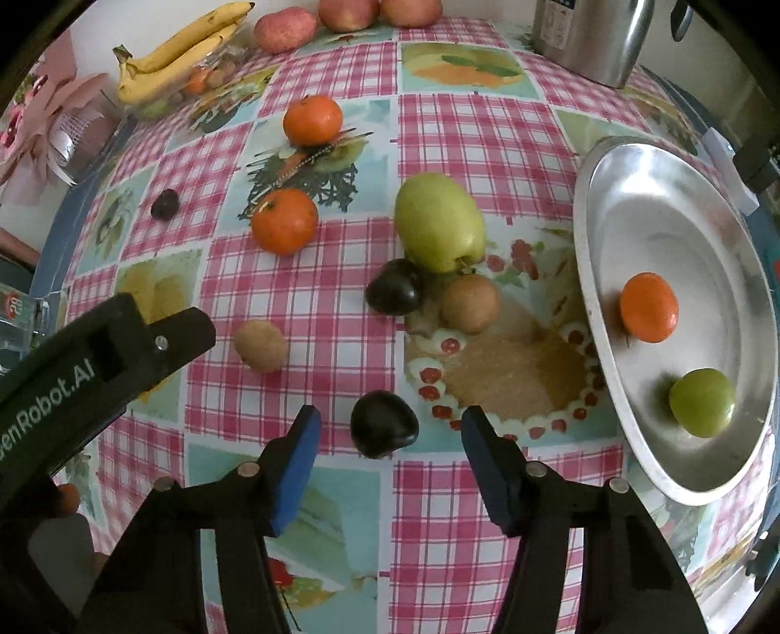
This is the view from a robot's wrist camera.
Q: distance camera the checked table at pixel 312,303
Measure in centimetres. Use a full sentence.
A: Along the camera's viewing axis, the checked table at pixel 312,303 is 15.0 cm out.
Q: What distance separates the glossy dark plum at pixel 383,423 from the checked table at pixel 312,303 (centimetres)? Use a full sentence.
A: The direct distance between the glossy dark plum at pixel 383,423 and the checked table at pixel 312,303 works out to 7.2 cm.
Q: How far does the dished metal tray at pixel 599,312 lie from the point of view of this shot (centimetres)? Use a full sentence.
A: The dished metal tray at pixel 599,312 lies at roughly 9.9 cm from the camera.
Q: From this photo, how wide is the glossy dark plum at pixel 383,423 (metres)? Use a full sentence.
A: A grasp on the glossy dark plum at pixel 383,423 requires a jaw opening of about 0.027 m.
